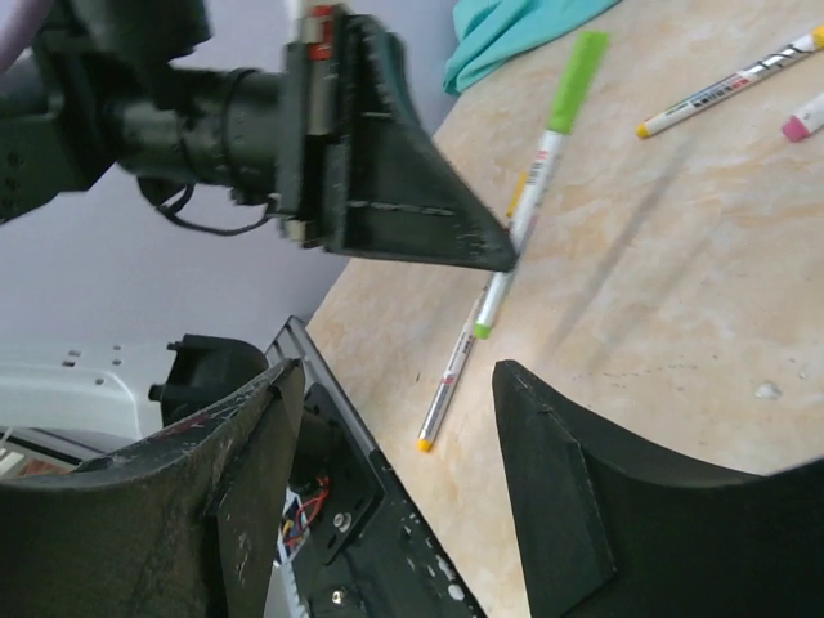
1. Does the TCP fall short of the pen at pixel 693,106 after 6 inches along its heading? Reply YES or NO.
YES
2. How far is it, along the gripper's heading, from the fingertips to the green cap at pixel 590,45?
Approx. 5.1 inches
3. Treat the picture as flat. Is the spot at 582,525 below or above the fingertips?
Below
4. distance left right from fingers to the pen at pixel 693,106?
Right 7.1 inches
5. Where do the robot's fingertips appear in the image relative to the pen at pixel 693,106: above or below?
Below
